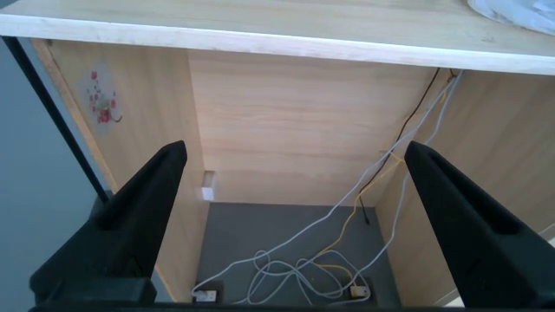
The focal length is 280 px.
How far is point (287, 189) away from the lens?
121.1 cm

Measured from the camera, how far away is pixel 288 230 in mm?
1218

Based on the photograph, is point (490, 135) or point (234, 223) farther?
point (234, 223)

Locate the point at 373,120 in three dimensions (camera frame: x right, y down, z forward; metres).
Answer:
(0.314, -0.140, 0.968)

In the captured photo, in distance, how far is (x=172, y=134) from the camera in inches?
26.16

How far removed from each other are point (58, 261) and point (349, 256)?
1199 millimetres

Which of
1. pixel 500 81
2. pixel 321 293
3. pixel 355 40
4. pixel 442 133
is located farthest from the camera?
pixel 321 293

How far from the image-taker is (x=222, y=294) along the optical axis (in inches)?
40.96

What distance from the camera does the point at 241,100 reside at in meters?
0.892

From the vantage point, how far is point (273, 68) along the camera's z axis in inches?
32.28

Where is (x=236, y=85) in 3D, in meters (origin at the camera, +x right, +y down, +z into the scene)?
(-0.128, -0.229, 0.853)

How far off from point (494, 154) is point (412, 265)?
501 mm

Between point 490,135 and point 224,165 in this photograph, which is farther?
point 224,165

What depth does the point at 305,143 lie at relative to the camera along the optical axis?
1.032 metres

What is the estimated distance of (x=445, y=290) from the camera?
855 mm

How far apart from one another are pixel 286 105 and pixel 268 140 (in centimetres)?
15.9

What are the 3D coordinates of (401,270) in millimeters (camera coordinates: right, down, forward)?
(457, 403, 1084)

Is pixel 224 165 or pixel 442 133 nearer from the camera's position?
pixel 442 133

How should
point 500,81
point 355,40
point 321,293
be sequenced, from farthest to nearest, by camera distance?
point 321,293
point 500,81
point 355,40

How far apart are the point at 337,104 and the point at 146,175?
86.5 cm

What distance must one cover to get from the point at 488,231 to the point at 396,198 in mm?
1124

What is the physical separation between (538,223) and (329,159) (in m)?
0.616

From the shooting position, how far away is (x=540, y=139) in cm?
59.6
